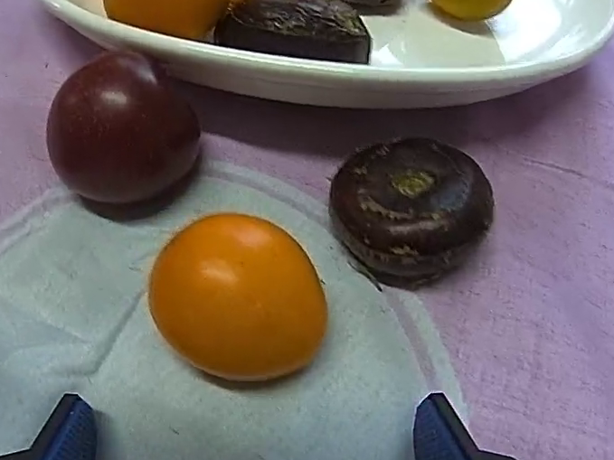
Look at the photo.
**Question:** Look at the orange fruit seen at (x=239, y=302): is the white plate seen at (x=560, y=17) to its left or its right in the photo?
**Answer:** right

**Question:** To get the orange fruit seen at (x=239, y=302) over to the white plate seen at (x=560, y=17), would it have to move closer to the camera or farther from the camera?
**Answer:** farther

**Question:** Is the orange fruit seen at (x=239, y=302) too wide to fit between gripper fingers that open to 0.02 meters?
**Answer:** yep

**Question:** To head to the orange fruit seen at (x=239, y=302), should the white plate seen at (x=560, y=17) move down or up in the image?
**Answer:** down

